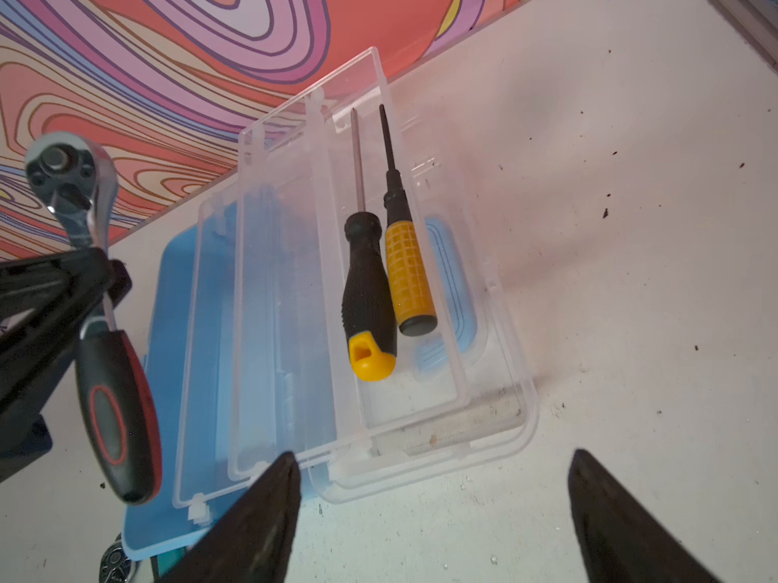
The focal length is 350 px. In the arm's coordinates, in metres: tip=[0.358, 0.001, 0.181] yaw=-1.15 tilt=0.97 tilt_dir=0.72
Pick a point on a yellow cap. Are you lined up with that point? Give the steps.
Yellow cap: at (373, 365)
Where the gripper would land if lowered vertically: (524, 455)
Offset right in the picture ≈ -0.042 m
Offset up in the picture ≈ 0.038 m
Picture right, in the arm's axes = (cos(yaw), sin(yaw)) = (cos(-1.15), sin(-1.15)) = (0.408, -0.913)
Picture up, in the arm's axes = (-sin(yaw), cos(yaw)) = (0.913, 0.408)
Move = offset right × picture right + offset up × picture up = -0.042 × (0.408, -0.913) + 0.038 × (0.913, 0.408) = (0.018, 0.054) m
Goal = tip + move = (0.358, 0.001) + (0.018, 0.054) = (0.376, 0.055) m
Distance to move = √(0.018² + 0.054²) = 0.057 m
Lined up (within 0.02 m)? 0.057 ≥ 0.02, so no
